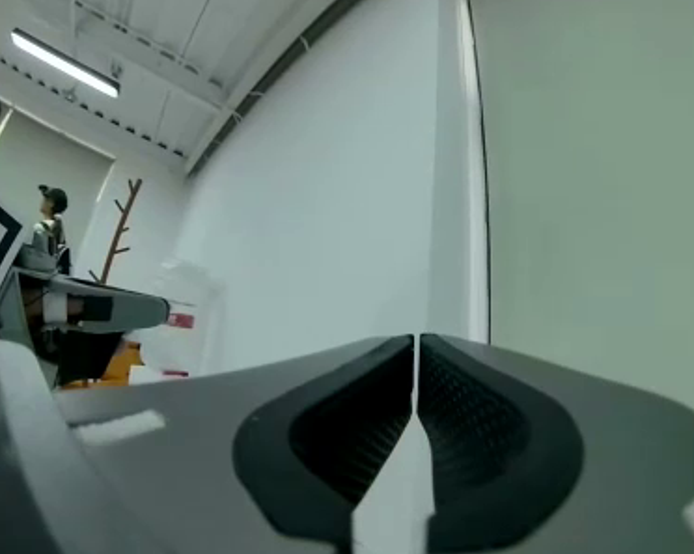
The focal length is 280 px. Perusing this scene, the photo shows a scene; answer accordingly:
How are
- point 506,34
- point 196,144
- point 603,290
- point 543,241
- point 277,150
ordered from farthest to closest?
point 196,144
point 277,150
point 506,34
point 543,241
point 603,290

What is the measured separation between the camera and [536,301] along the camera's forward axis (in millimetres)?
433

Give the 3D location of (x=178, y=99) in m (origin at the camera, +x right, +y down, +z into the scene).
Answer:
(-1.926, -1.730, 2.551)

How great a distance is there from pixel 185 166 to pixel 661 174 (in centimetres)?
482.9

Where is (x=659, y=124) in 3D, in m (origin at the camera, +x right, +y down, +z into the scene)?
(0.556, -0.244, 0.256)

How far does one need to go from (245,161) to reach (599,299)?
73.39 inches

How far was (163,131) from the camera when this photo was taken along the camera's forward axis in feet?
10.558

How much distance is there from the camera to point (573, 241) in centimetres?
39.0

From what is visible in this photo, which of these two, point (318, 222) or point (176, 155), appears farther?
point (176, 155)

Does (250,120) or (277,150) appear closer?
(277,150)

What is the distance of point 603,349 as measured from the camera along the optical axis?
33.7 centimetres

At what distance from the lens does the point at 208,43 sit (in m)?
1.760

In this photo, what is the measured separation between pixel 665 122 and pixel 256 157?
1.713 m

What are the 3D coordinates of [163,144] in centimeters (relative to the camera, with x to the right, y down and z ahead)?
(-271.6, -168.1, 356.9)

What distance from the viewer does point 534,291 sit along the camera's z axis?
43.8cm

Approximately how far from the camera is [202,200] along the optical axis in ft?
8.500

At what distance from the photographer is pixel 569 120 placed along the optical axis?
39.8 cm

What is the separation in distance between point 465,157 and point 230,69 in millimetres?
2486

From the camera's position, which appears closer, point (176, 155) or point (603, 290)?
point (603, 290)

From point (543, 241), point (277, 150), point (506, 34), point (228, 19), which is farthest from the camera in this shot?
point (228, 19)

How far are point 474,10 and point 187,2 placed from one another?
2.080m

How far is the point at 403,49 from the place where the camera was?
672mm

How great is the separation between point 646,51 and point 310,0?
5.482ft
